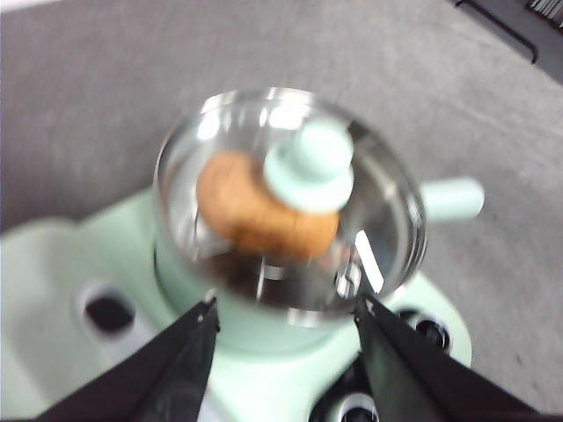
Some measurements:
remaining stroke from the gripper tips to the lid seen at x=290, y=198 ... 8.4 centimetres
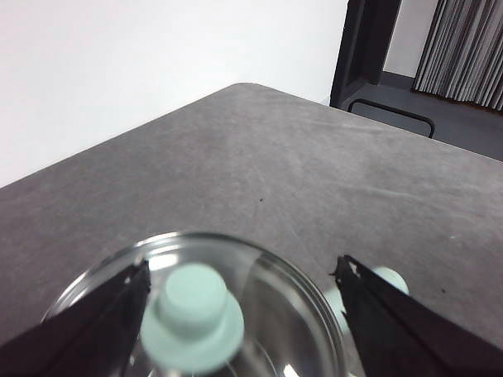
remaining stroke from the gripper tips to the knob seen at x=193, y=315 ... 3.0 centimetres
